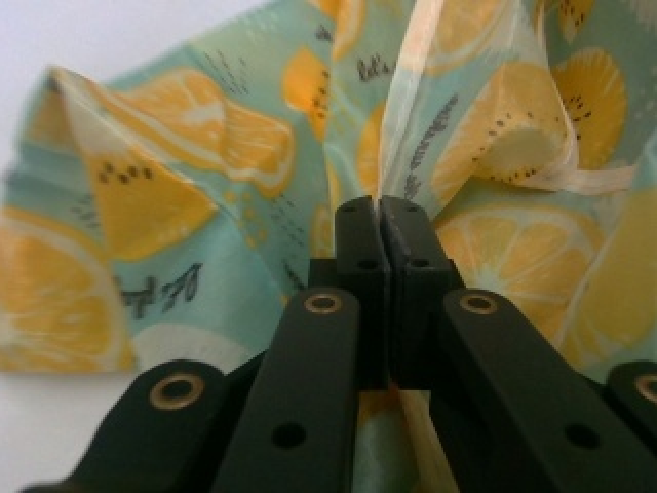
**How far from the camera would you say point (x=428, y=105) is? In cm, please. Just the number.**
12.0

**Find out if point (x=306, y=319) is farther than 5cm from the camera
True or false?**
True.

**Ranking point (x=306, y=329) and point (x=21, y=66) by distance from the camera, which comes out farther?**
point (x=21, y=66)

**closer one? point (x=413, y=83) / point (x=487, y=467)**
point (x=487, y=467)

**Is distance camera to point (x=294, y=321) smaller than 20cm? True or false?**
True.

